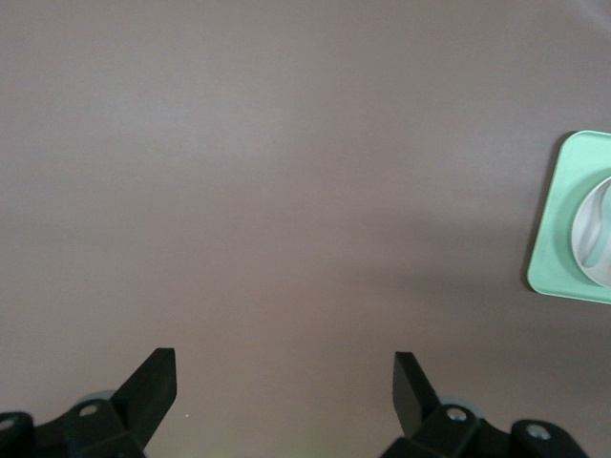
Give me the depth of the plate @ [597, 234].
(A) 31.1cm
(B) 57.8cm

B

Give me the depth of the table @ [283, 368].
(A) 64.4cm
(B) 132.3cm
(C) 271.8cm

A

Give me the depth of the spot at [516, 122].
(A) 57.0cm
(B) 36.4cm

A

Give me the depth of the spot at [253, 201].
(A) 6.6cm
(B) 28.5cm
(C) 59.5cm
(D) 13.7cm

C

Give me the depth of the spot at [194, 422].
(A) 42.4cm
(B) 27.1cm
(C) 66.4cm

C

Give me the depth of the spot at [50, 73].
(A) 107.3cm
(B) 56.6cm
(C) 203.4cm
(D) 385.5cm

B

